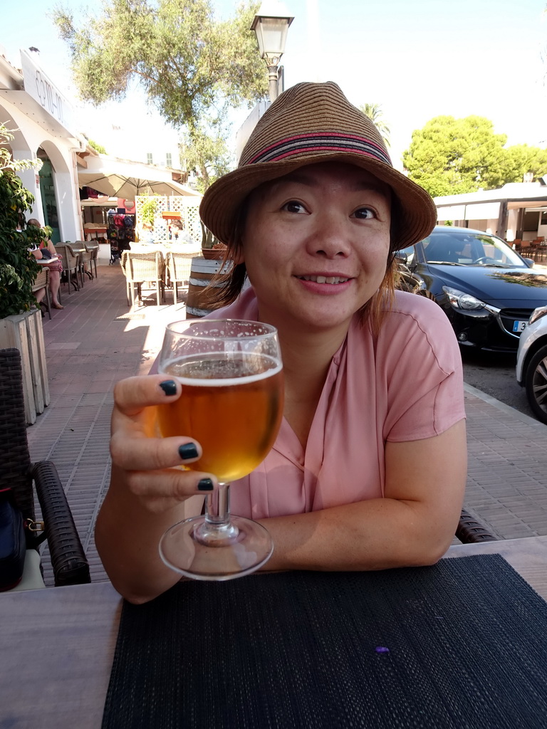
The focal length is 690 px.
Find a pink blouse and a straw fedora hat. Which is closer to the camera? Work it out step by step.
Pink blouse: at (358, 411), depth ≈ 76.8 cm
Straw fedora hat: at (311, 143), depth ≈ 67.4 cm
Depths: 67.4 < 76.8
Closer: straw fedora hat
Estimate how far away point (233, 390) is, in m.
0.52
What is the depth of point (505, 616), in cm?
57.8
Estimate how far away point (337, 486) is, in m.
0.76
